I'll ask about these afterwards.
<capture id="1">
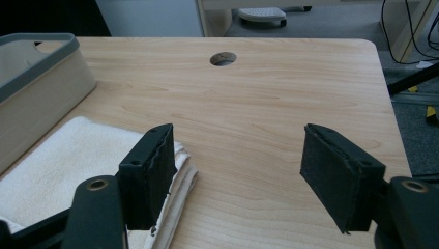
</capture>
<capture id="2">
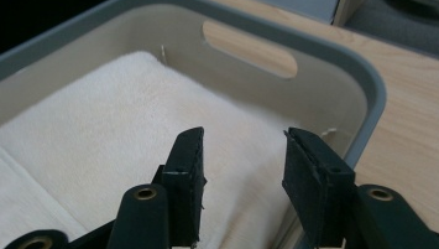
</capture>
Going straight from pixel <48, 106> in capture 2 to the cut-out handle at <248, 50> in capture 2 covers 20.0 centimeters.
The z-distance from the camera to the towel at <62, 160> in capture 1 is 21.2 centimeters.
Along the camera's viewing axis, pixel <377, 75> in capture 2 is 13.6 centimeters out.
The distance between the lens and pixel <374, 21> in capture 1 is 160.1 centimeters.
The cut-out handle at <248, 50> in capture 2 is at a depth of 29.7 centimeters.
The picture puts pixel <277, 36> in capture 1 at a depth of 165.0 centimeters.
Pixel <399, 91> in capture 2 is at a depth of 25.4 centimeters.
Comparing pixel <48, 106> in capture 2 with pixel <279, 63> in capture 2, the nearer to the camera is pixel <48, 106> in capture 2.
